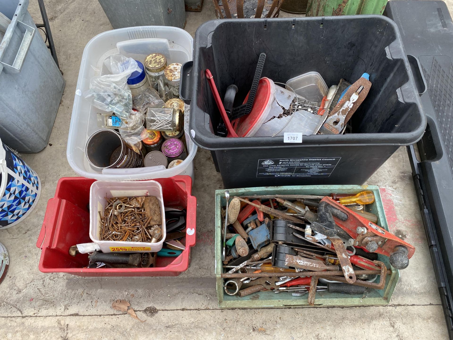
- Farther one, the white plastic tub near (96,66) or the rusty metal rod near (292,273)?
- the white plastic tub
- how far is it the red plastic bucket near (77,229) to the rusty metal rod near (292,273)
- about 0.581 m
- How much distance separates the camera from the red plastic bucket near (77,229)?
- about 0.991 m
